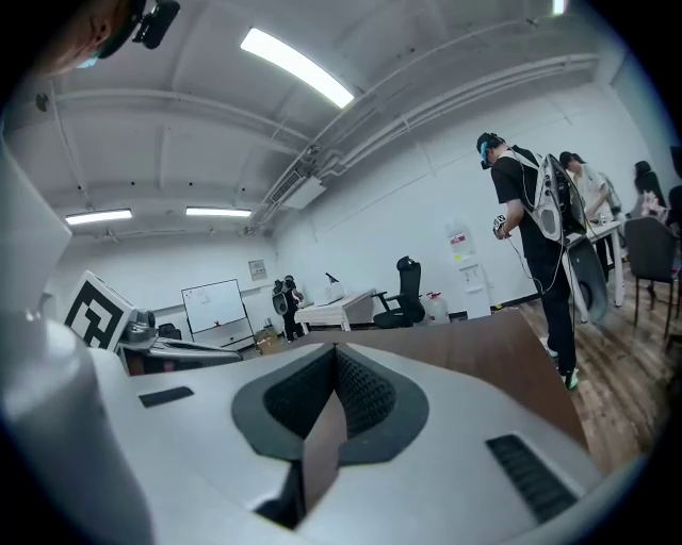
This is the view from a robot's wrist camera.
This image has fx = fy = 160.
Question: what depth is pixel (389, 284) at
Measure in feet.
Answer: 8.2

Question: Taking 30 feet as the threshold, is pixel (320, 267) beyond it from the camera? Reply YES or NO.
Answer: NO

Question: What distance is pixel (250, 347) from the camera at? Measure in feet.
Answer: 11.6

Question: Judge whether pixel (210, 164) lies more than 20 feet away from the camera. Reply YES or NO.
Answer: NO

Question: Is pixel (378, 180) further back in the scene than pixel (447, 234)? Reply YES or NO.
Answer: YES

